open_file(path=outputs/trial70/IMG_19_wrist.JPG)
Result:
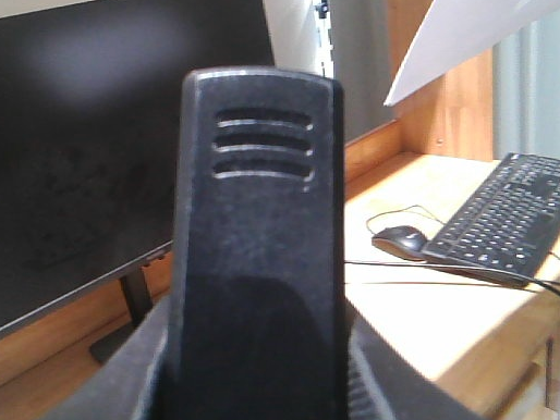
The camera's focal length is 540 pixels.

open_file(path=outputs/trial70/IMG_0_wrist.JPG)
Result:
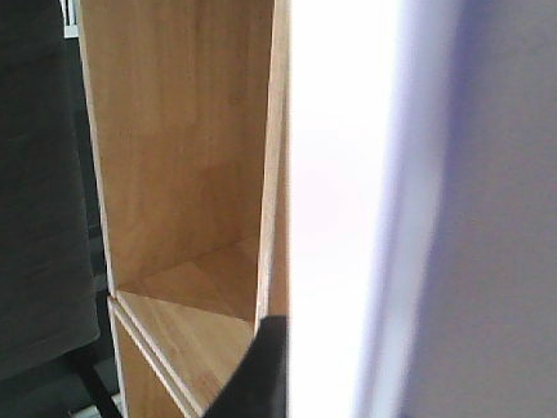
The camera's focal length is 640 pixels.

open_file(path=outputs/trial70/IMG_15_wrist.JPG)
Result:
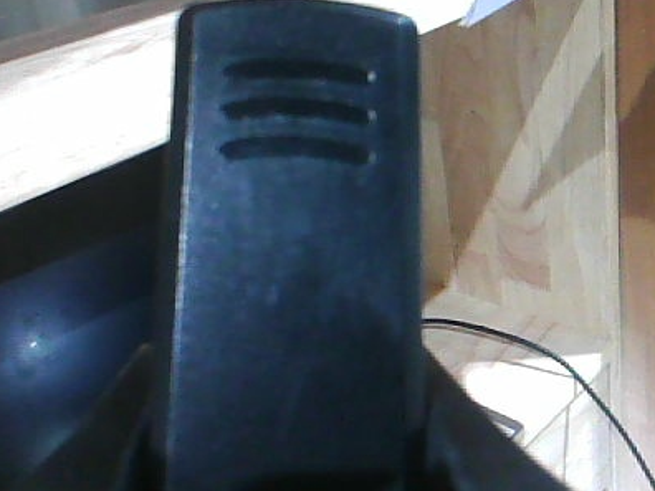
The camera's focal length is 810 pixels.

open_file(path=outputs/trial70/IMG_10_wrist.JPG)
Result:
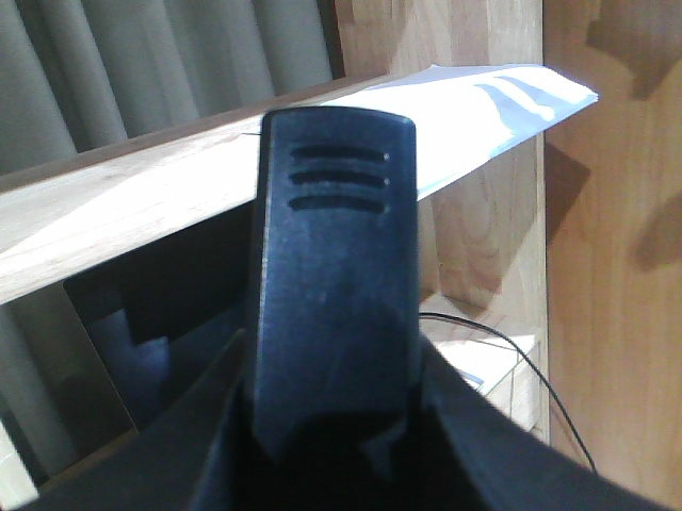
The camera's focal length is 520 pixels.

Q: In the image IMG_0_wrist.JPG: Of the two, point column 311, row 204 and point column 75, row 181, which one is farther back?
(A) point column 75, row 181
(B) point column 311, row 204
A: A
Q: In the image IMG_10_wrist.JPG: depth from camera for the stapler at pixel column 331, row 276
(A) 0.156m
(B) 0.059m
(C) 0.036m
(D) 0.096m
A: D
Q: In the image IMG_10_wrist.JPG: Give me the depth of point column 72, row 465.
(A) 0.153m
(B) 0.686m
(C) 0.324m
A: B
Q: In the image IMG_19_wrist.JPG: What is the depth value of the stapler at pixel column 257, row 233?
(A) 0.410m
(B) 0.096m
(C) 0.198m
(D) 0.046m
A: B
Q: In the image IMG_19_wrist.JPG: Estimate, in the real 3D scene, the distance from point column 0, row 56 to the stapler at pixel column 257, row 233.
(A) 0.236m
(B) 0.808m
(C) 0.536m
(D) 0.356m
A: C
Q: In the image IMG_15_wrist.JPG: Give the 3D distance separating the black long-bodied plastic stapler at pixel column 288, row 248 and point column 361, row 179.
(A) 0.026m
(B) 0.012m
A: B
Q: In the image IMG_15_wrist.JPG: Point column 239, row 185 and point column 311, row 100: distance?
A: 0.013m.
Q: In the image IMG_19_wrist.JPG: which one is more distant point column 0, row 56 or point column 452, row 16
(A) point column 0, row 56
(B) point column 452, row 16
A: A
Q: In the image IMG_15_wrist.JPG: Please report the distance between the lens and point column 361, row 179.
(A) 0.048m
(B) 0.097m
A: B
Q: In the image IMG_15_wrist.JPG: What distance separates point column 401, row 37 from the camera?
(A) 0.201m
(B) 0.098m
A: B
